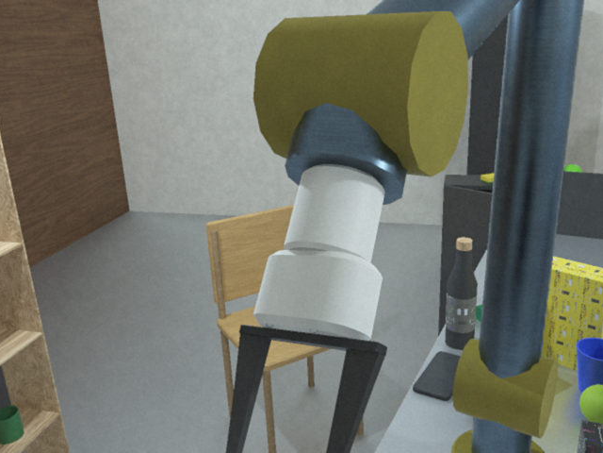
> Could you estimate how far point 338,52 is from the camera? Measure in centimeters. A rough figure will do. Leave out the unit.
37
> Looking at this photo, is the cup at 596,367 or the bottle at 461,298 farther from where the picture was taken?
bottle
> What's the distance from my viewpoint to point 288,299? Measure in centimeters. A rough figure will do. Leave out the unit.
35
> How far is point 559,263 from me, looking through this camera? Measure in centimeters. A rough figure will do. Leave out the unit.
110
